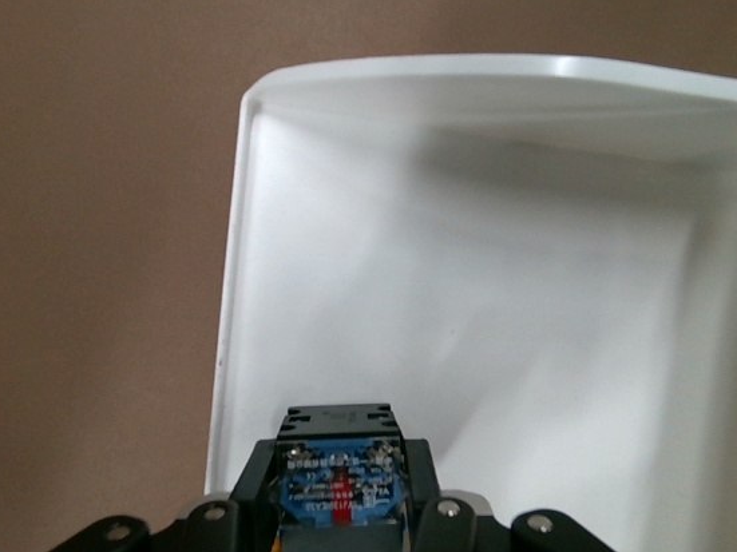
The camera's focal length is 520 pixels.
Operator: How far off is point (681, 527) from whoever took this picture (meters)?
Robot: 0.161 m.
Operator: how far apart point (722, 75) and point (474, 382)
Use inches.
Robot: 14.8 in.
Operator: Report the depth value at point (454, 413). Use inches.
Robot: 6.5 in.
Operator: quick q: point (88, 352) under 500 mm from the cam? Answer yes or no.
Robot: Yes.
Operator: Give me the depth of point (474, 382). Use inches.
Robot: 6.5 in.
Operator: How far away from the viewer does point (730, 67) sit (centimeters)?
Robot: 38.9 cm.
